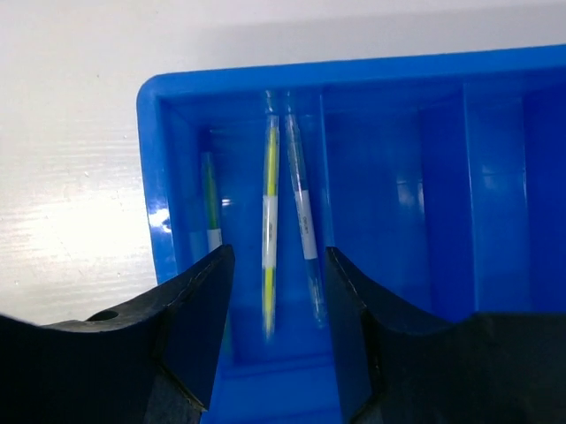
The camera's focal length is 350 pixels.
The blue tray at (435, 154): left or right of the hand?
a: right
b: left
a
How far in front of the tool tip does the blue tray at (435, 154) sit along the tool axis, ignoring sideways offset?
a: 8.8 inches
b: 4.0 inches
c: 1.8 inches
b
